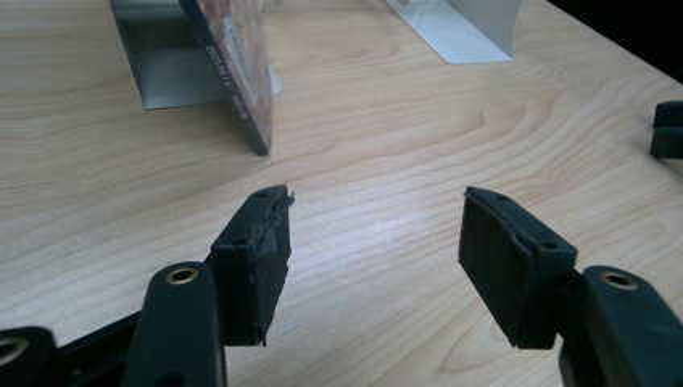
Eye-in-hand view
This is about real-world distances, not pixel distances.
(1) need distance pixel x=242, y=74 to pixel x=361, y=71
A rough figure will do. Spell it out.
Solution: one hundred twenty-six millimetres
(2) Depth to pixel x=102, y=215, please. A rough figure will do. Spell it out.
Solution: one hundred forty-eight millimetres
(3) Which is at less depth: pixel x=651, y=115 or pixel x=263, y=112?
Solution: pixel x=263, y=112
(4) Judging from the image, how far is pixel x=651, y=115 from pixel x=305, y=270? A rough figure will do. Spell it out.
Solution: three hundred eighty-one millimetres
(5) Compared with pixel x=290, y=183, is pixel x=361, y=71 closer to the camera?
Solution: no
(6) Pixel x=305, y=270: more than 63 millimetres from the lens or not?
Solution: yes
